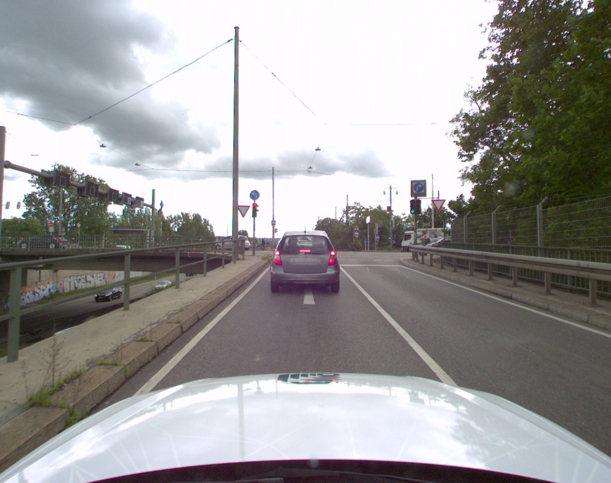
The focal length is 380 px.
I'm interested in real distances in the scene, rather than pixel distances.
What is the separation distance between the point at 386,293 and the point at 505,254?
4.47 meters

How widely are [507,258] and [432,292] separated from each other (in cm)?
236

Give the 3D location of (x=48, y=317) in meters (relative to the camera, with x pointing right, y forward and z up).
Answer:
(-25.87, 38.24, -7.47)

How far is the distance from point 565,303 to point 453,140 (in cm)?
1359

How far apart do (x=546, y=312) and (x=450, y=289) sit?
10.3 feet

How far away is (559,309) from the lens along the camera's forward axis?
7.06 metres

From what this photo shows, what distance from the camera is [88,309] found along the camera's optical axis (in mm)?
43101

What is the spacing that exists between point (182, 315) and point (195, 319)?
23 centimetres

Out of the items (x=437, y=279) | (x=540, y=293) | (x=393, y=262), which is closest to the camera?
(x=540, y=293)

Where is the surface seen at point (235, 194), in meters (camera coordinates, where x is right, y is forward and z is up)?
(-3.49, 18.73, 2.31)

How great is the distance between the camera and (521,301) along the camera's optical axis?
8322mm

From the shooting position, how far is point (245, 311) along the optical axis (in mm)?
7206

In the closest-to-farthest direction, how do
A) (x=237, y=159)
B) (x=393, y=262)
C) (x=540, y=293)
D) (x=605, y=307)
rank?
(x=605, y=307) → (x=540, y=293) → (x=237, y=159) → (x=393, y=262)

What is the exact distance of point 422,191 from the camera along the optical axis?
878 inches

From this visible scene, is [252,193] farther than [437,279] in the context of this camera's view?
Yes

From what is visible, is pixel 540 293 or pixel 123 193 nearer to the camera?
pixel 540 293

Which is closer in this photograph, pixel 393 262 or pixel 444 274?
pixel 444 274

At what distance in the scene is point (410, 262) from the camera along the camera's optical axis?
18.5m

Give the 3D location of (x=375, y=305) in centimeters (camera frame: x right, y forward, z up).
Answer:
(143, 784, -128)

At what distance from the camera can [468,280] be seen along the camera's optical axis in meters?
11.1

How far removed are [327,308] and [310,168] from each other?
33.8 meters

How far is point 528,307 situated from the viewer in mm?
7662

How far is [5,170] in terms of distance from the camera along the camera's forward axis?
24164mm
